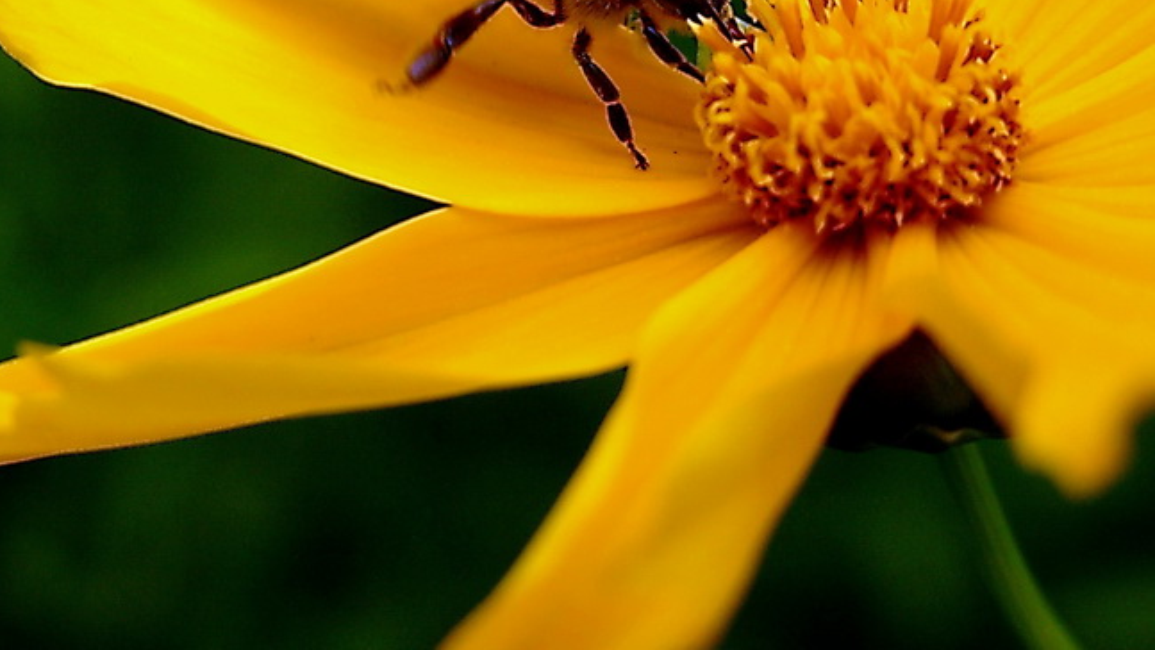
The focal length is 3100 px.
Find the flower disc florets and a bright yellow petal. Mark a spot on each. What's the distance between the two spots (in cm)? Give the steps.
Flower disc florets: at (863, 102), depth ≈ 9.9 cm
Bright yellow petal: at (320, 340), depth ≈ 9.4 cm
Difference across the image ≈ 1.9 cm
Depth difference = 9.9 - 9.4 = 0.5 cm
Distance = √(difference across the image² + depth difference²) = √(1.9² + 0.5²) = 2.0 cm
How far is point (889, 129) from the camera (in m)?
0.10
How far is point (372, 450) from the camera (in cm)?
13.0
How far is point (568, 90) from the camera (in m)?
0.11
